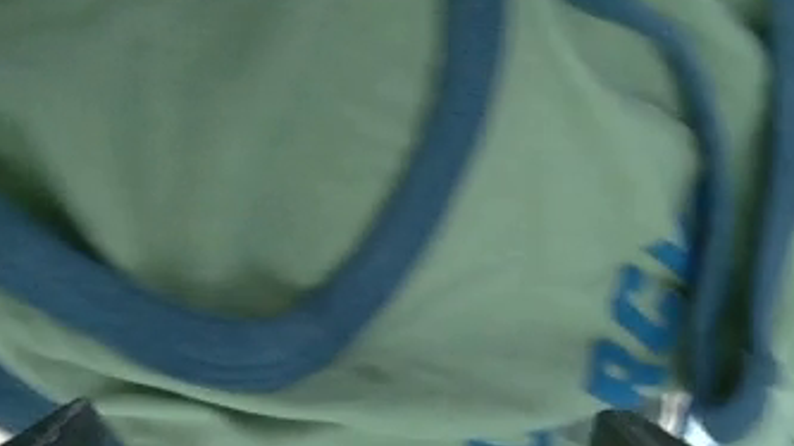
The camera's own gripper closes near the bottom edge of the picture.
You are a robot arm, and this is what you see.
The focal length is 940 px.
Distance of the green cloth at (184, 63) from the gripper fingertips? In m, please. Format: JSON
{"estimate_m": 0.112}
